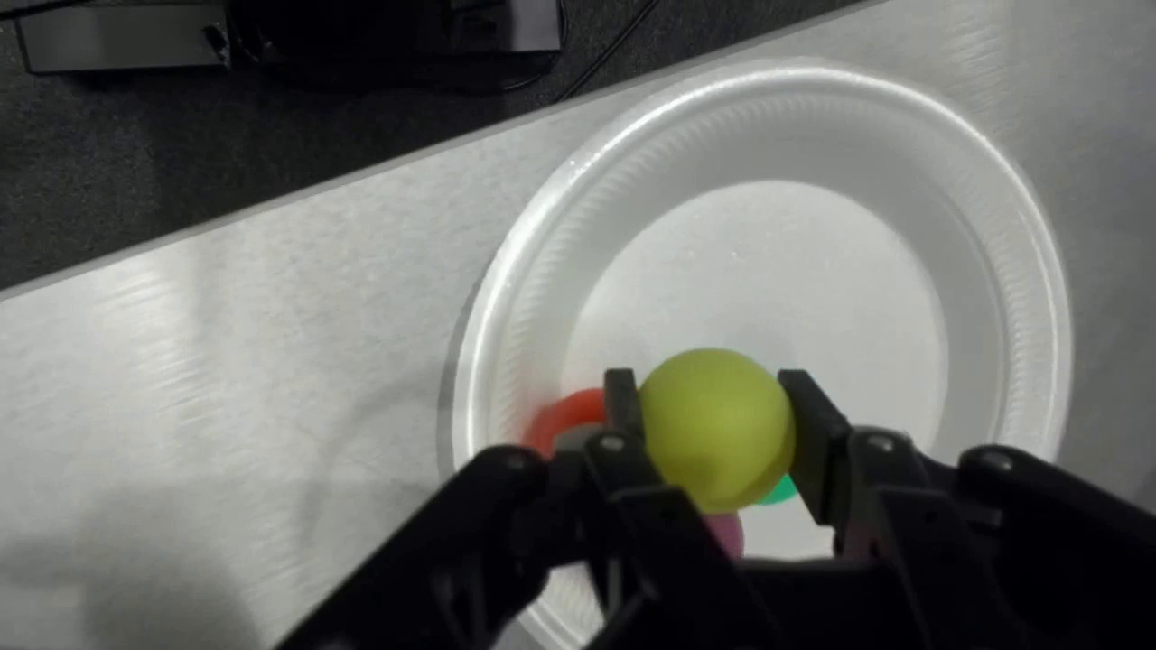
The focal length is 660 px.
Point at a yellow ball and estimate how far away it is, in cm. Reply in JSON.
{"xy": [718, 429], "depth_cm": 14.8}
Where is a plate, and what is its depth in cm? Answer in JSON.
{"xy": [768, 263], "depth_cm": 23.6}
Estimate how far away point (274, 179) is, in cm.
91.3
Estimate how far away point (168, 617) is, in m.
0.212
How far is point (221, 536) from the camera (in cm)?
21.2
